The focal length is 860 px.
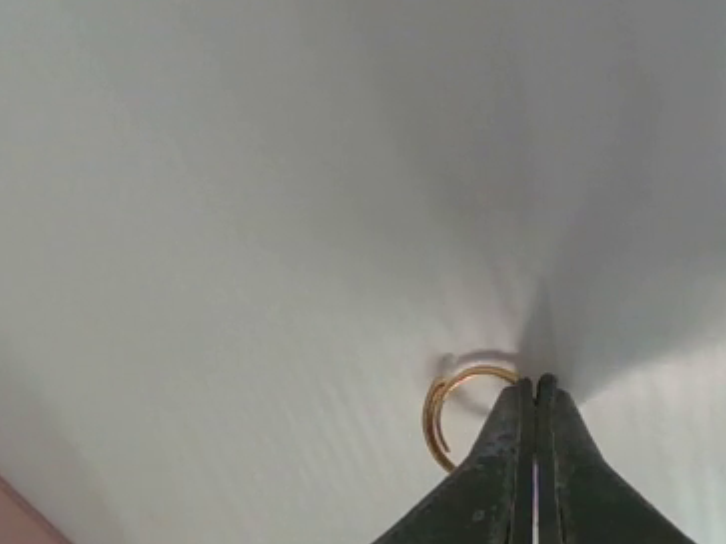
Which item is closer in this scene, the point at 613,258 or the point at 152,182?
the point at 613,258

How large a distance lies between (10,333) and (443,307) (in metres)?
0.088

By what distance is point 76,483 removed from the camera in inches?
7.88

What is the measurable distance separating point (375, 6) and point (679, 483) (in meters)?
0.096

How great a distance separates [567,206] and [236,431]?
0.084 m

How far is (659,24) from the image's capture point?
111 mm

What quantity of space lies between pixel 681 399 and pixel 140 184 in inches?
3.84

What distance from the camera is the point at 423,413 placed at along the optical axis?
15.8 centimetres

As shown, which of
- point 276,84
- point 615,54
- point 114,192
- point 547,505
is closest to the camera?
point 547,505

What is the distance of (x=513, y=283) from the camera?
13.9cm

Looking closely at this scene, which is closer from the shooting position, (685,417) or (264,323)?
(685,417)

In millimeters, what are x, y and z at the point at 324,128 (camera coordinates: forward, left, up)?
(137, 5, 22)

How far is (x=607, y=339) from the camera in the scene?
13.8 centimetres

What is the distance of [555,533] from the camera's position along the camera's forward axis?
0.082 metres

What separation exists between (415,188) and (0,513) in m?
0.129

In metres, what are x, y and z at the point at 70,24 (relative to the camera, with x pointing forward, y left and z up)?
(0.143, 0.043, 0.037)

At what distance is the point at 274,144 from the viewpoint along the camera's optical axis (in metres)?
0.141

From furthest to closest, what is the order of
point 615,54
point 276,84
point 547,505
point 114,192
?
point 114,192, point 276,84, point 615,54, point 547,505

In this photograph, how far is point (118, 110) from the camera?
14.8 cm

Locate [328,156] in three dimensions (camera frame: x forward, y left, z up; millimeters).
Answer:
(139, 5, 18)

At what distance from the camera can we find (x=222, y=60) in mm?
137

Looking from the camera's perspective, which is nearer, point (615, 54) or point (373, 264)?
point (615, 54)

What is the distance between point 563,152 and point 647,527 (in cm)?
6.2
